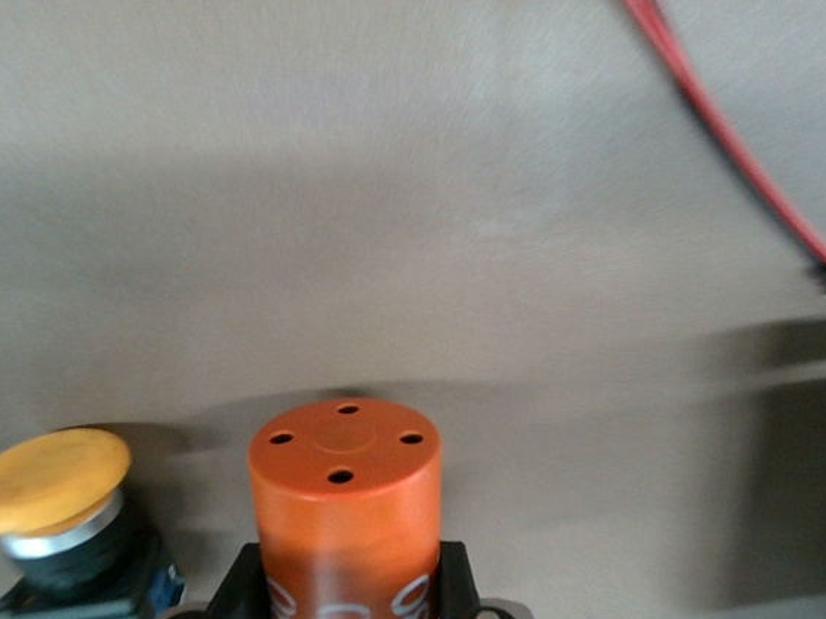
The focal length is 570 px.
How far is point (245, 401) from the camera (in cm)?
16.3
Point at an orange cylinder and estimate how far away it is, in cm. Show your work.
Pixel: (345, 470)
Edge pixels: (261, 550), (437, 550)
Apparent size = 437 - 261 = 176 px
True size ≈ 4.2 cm
Depth = focal length · true size / apparent size = 570 · 4.2 / 176 = 13.6 cm
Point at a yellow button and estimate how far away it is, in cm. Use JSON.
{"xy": [44, 483], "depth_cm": 13.9}
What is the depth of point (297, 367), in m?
0.16
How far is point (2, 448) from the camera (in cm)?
16.1
